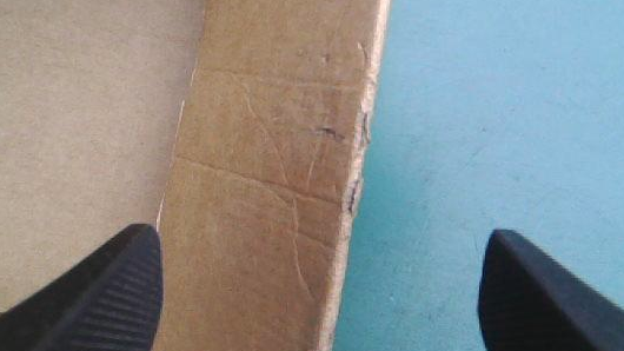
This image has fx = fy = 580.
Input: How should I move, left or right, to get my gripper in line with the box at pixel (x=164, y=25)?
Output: left
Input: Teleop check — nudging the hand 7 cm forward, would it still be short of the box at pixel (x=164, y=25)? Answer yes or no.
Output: Yes.
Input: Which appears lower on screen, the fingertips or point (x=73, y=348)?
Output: Point (x=73, y=348).
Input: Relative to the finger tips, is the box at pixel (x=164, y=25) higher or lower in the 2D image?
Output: Higher.
